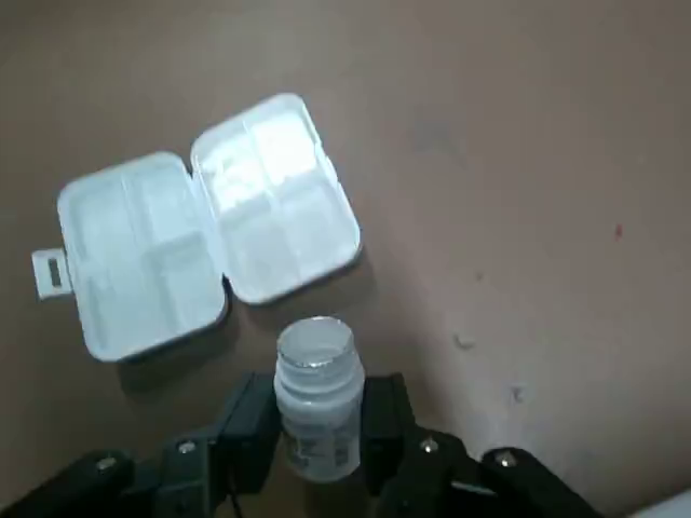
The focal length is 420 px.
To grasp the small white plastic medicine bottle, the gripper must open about 2.6 cm.
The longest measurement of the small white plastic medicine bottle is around 5.9 cm.
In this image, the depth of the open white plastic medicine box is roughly 23.0 cm.
